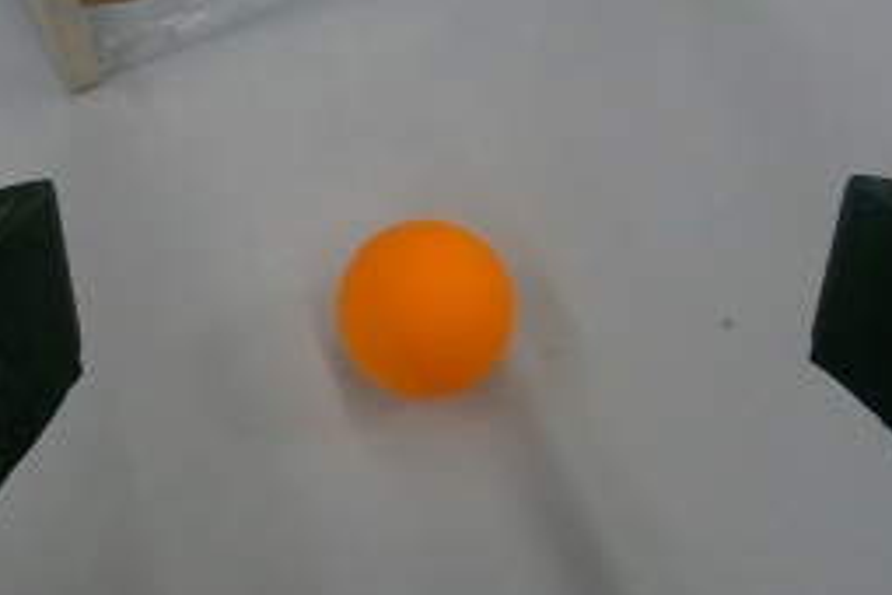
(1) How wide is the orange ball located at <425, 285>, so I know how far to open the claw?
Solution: roughly 0.037 meters
